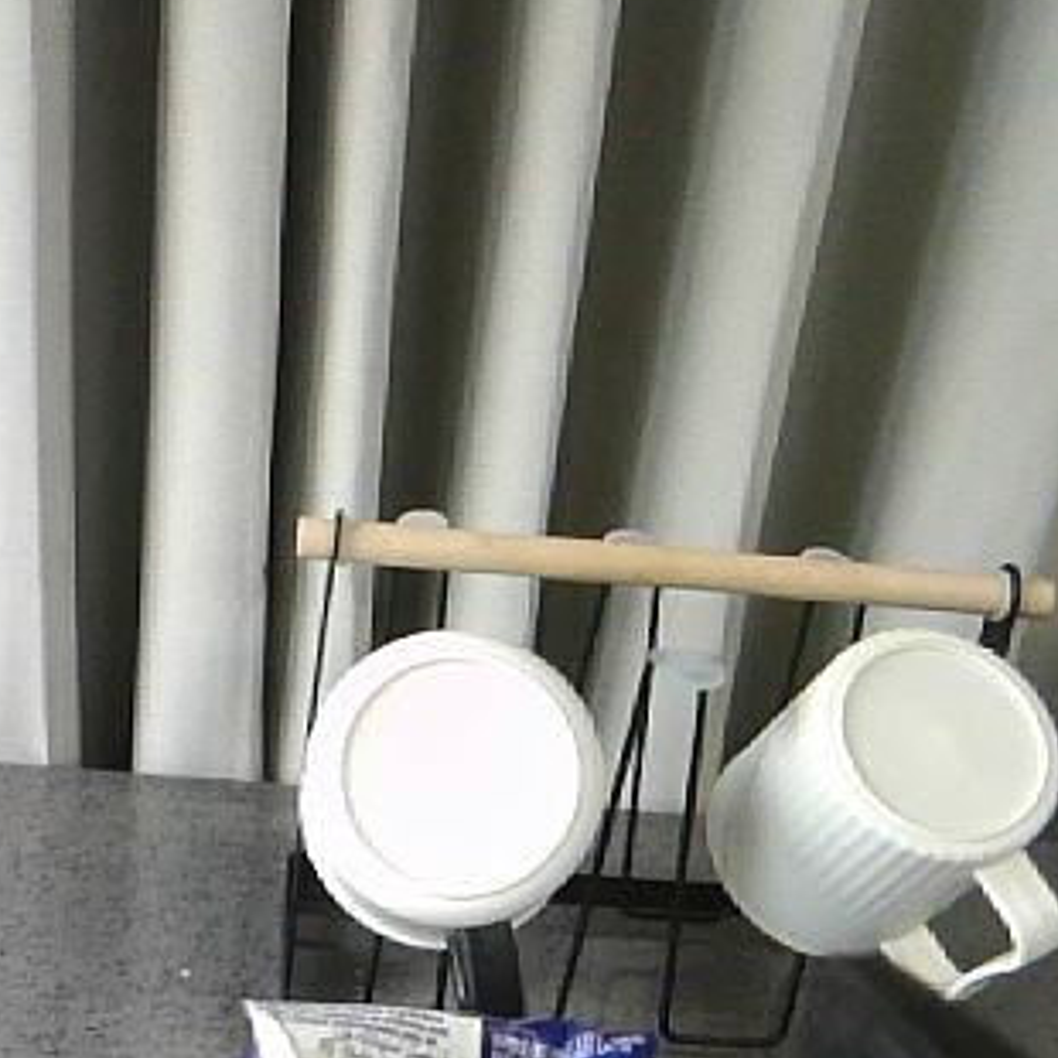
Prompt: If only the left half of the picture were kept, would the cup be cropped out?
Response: yes

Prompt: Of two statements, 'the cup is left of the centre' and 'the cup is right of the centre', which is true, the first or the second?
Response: the second

